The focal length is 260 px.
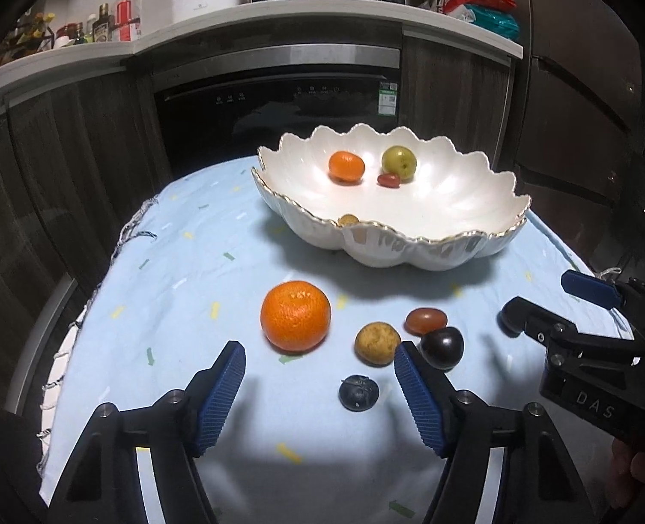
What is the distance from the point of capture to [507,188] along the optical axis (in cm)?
23.2

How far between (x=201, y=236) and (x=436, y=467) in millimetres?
281

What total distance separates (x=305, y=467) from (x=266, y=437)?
0.03 metres

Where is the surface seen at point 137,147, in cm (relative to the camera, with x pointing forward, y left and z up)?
(48.5, 45.1, 29.0)

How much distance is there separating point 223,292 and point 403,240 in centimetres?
14.0

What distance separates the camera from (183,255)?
234 millimetres

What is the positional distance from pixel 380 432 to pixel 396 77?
64.9cm

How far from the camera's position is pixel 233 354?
0.10m

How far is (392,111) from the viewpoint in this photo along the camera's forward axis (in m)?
0.54

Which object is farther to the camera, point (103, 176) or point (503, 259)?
point (103, 176)

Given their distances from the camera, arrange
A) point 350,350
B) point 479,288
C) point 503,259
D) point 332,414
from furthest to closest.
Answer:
point 503,259 → point 479,288 → point 350,350 → point 332,414

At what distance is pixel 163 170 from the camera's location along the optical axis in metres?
0.59

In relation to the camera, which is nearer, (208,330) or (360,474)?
(360,474)

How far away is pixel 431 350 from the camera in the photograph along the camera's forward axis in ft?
0.47

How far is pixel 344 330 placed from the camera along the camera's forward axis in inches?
6.81

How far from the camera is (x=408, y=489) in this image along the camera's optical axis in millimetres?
92

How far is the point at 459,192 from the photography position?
29.7 cm

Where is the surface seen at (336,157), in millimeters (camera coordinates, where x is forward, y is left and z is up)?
(310, -17, 130)

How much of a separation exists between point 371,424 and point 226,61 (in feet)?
2.19

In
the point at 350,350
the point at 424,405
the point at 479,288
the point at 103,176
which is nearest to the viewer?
the point at 424,405

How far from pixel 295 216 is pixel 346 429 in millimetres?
136

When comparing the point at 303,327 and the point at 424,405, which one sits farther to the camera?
the point at 303,327

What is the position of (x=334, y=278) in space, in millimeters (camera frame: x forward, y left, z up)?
(211, -10, -13)
